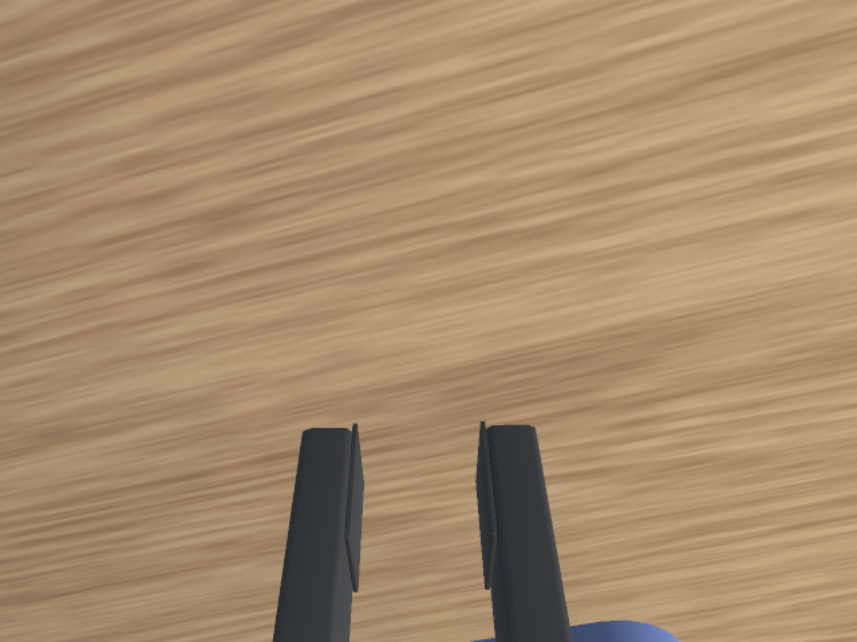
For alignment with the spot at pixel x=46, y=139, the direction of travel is left.
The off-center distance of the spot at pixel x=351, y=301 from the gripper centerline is 0.013 m left.
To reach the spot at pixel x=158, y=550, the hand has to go left.
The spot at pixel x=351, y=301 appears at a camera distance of 0.138 m.
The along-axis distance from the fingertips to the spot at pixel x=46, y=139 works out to 0.046 m.
